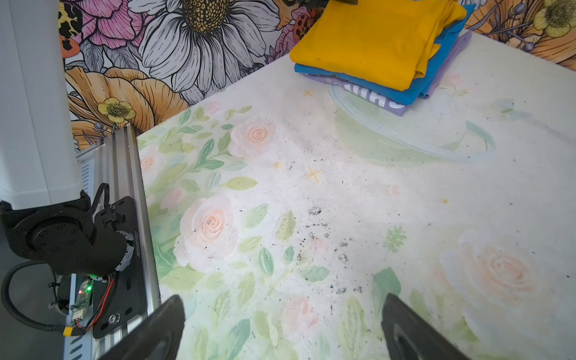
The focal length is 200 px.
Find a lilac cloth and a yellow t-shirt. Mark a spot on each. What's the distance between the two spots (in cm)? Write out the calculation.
Lilac cloth: at (397, 108), depth ~ 33.8 cm
Yellow t-shirt: at (370, 40), depth ~ 33.8 cm
Gap across the image ~ 11.5 cm
Depth gap = 33.8 - 33.8 = 0.0 cm
Total distance = sqrt(gap across the image**2 + depth gap**2) = sqrt(11.5**2 + 0.0**2) = 11.5 cm
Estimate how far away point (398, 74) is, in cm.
29.9
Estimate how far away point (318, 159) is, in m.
0.333
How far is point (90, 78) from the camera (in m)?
0.399
